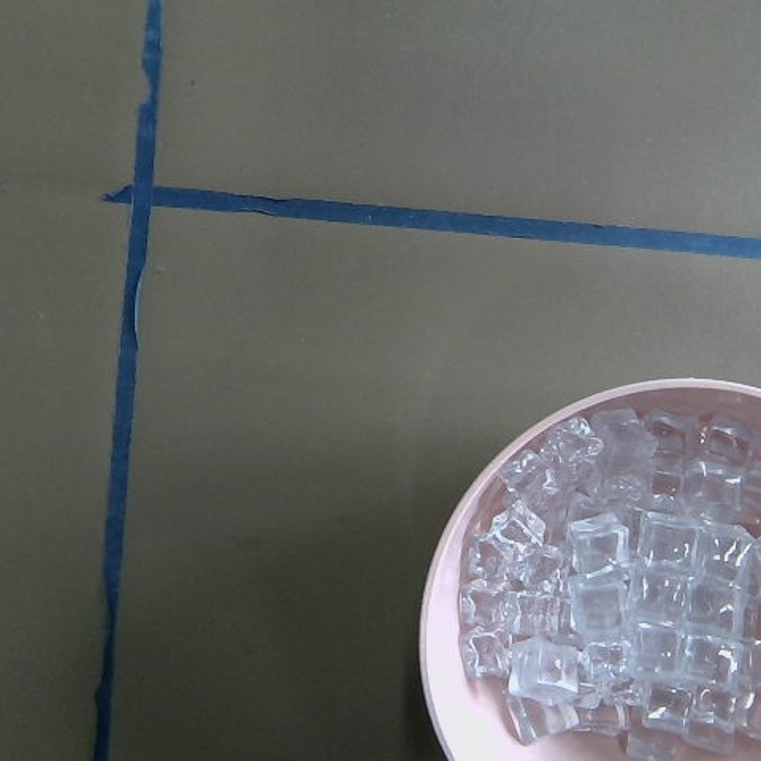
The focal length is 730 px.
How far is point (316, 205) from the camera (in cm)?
37.1
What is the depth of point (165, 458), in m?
0.376
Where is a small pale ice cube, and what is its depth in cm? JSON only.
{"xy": [536, 720], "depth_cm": 32.9}
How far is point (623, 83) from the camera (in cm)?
36.8
